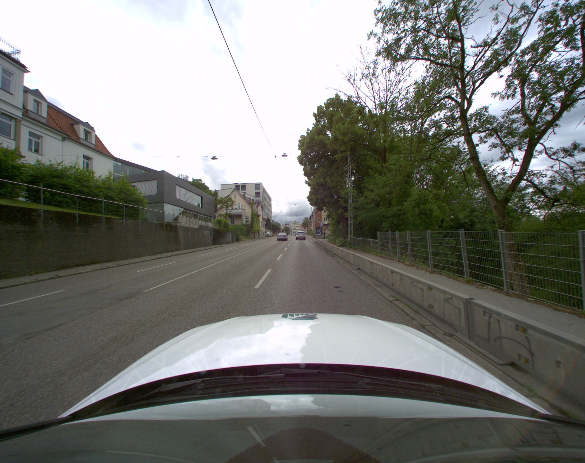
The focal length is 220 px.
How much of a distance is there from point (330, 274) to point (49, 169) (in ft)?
61.8

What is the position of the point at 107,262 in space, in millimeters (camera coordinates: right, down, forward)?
(-11449, 1903, 13285)

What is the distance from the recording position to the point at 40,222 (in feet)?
33.3

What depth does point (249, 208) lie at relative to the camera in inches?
2328

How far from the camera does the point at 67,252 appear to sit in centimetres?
1115

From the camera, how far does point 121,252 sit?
1450 cm

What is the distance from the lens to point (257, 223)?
6029 cm

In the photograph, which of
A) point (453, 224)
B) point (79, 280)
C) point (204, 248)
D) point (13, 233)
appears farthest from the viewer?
point (204, 248)

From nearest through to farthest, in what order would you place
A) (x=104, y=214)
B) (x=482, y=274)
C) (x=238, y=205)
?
(x=482, y=274)
(x=104, y=214)
(x=238, y=205)

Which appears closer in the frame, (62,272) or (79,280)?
(79,280)

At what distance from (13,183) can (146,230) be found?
6952mm

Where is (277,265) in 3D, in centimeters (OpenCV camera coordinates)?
(-86, 157, 1003)

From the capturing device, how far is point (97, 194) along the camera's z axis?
609 inches

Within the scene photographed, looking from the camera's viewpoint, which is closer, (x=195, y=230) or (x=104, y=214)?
(x=104, y=214)

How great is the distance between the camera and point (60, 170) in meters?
13.8

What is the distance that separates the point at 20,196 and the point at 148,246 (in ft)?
22.7

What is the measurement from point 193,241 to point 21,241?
15.2 metres

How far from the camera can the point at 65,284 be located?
25.2 ft

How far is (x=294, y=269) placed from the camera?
8.92m

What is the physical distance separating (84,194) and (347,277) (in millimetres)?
18018

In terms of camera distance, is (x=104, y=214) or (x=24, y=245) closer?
(x=24, y=245)

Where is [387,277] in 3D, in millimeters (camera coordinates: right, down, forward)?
(2285, 1173, 5478)

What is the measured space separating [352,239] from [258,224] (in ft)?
157
